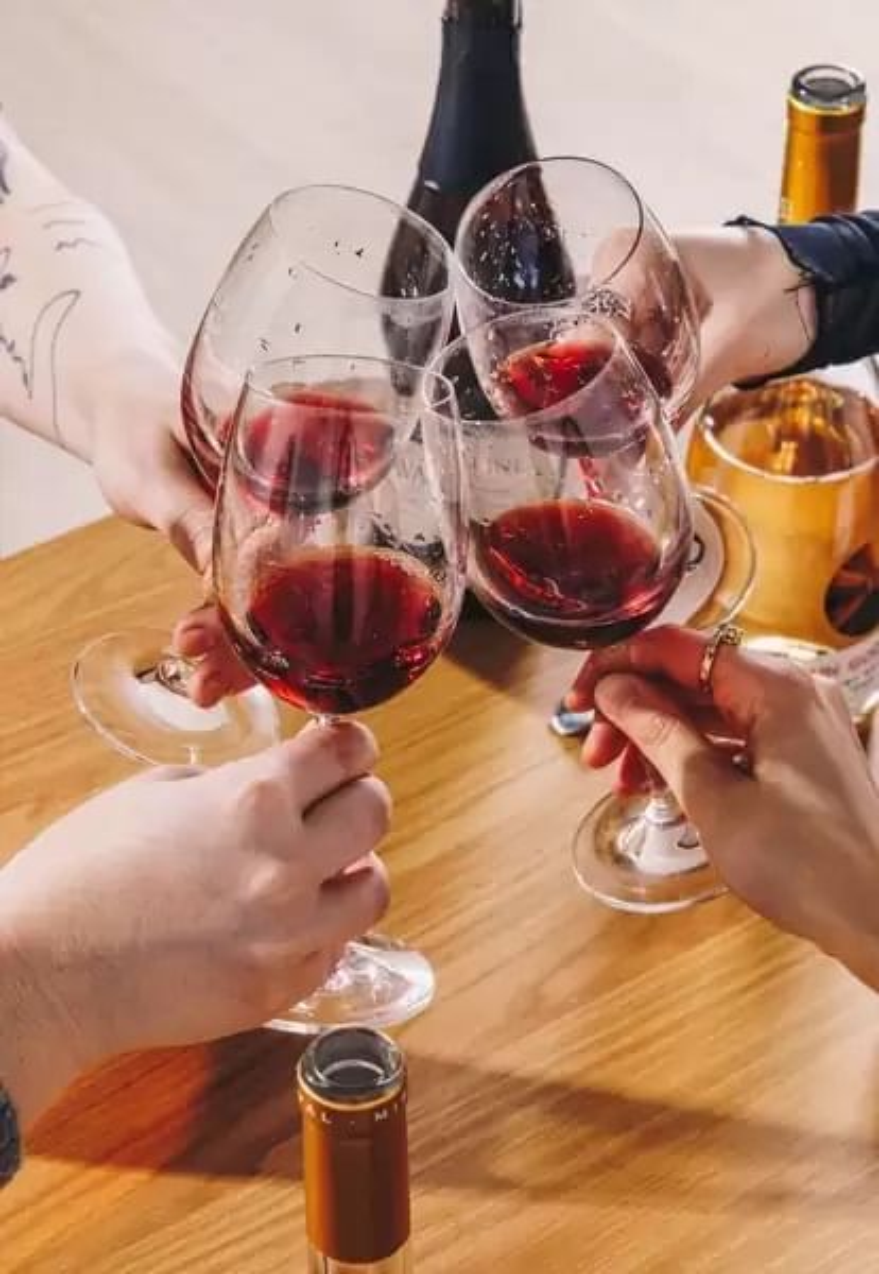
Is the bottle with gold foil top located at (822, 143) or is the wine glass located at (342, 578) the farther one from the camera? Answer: Ranking the bottle with gold foil top located at (822, 143) and the wine glass located at (342, 578) by depth, the farther comes out as the bottle with gold foil top.
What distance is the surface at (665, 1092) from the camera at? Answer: Relative to the camera, the surface at (665, 1092) sits at a depth of 113.2 cm.
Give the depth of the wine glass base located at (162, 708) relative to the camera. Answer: From the viewpoint of this photo, the wine glass base located at (162, 708) is 129.2 cm away.
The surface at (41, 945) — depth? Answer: Judging by eye, the surface at (41, 945) is 108.2 cm from the camera.
